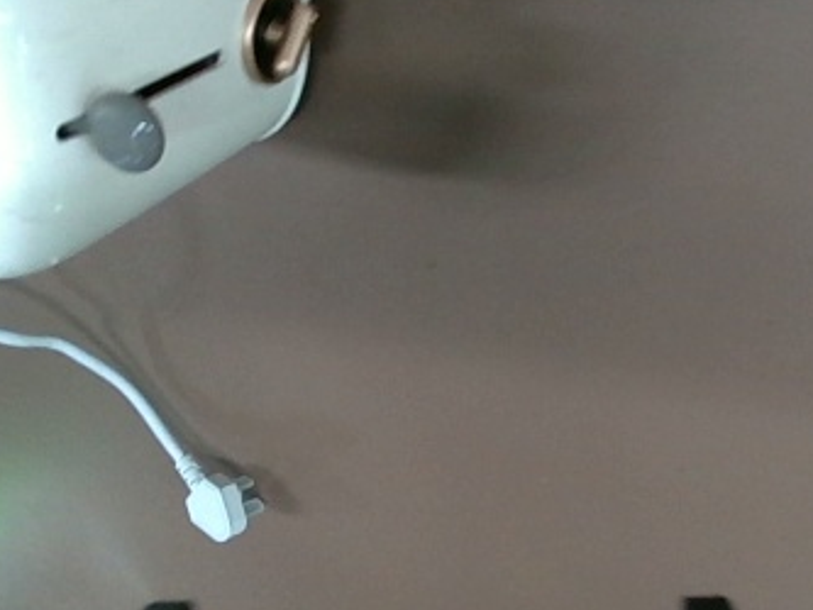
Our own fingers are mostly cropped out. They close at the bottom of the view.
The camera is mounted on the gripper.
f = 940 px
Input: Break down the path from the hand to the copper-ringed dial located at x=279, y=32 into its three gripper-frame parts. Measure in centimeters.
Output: left 7.5cm; up 11.9cm; forward 21.0cm
